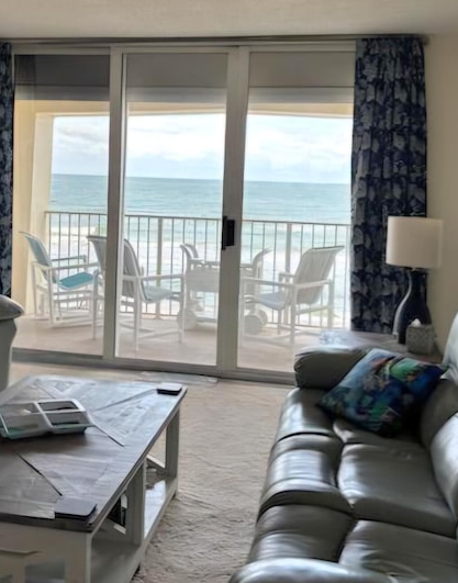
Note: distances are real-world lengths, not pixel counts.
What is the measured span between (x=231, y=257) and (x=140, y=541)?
2607 millimetres

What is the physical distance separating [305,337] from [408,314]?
4.29 ft

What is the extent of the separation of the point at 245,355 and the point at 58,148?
2.01 m

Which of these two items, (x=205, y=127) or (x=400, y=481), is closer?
(x=400, y=481)

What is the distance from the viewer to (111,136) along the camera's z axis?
4.86 meters

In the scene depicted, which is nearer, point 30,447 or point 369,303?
point 30,447

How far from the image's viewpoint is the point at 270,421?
413 centimetres

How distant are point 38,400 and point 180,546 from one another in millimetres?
771

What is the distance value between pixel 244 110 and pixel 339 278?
134cm

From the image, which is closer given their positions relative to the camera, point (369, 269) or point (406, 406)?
point (406, 406)

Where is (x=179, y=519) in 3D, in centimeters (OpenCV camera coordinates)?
(-20, 91, 289)

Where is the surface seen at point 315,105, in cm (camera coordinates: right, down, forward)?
(58, -125, 469)

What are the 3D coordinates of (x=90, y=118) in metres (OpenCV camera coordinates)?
(-1.00, -1.25, 4.93)

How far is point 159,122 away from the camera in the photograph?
4874mm

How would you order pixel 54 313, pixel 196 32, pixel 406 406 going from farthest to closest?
pixel 54 313, pixel 196 32, pixel 406 406

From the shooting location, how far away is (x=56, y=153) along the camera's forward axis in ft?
16.4

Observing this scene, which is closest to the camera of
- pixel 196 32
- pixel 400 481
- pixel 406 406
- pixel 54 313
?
pixel 400 481

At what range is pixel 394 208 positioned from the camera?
14.8 feet

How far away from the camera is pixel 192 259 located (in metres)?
5.06

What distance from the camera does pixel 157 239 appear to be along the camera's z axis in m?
5.19

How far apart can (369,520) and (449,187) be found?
3.00 meters

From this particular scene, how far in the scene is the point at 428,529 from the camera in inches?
79.6

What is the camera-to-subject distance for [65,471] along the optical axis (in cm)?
216
